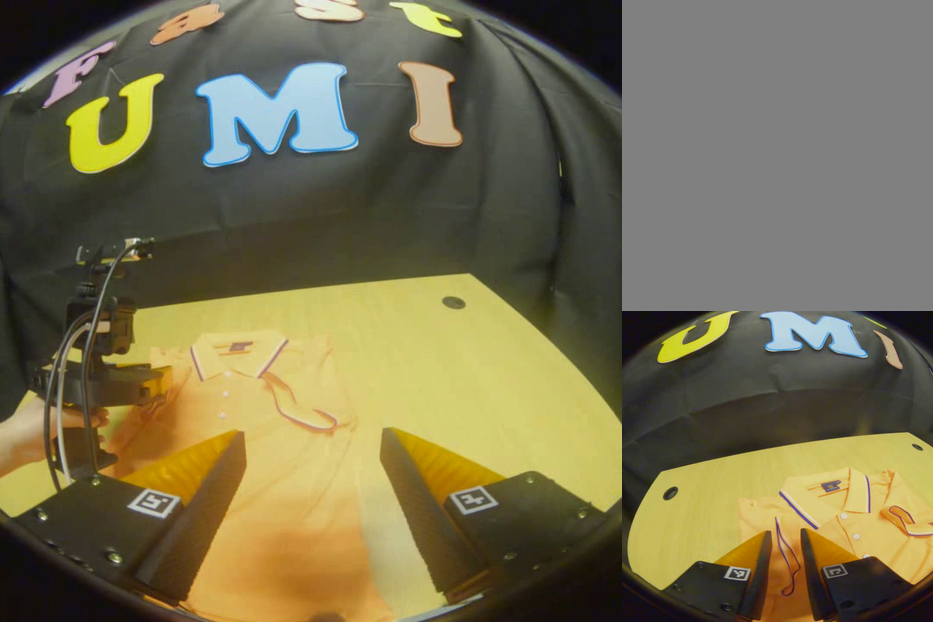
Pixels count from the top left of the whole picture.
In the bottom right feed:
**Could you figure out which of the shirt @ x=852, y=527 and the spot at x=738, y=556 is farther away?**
I'd go with the shirt @ x=852, y=527.

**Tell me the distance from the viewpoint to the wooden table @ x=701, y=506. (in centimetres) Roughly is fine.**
24 centimetres, roughly.

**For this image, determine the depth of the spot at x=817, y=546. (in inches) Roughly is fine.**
The camera is 4 inches from the spot at x=817, y=546.

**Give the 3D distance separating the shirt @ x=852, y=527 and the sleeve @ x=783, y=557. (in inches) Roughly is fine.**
approx 4 inches

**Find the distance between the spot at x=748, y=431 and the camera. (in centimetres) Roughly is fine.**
The depth is 46 centimetres.

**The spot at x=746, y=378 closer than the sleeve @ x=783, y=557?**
no

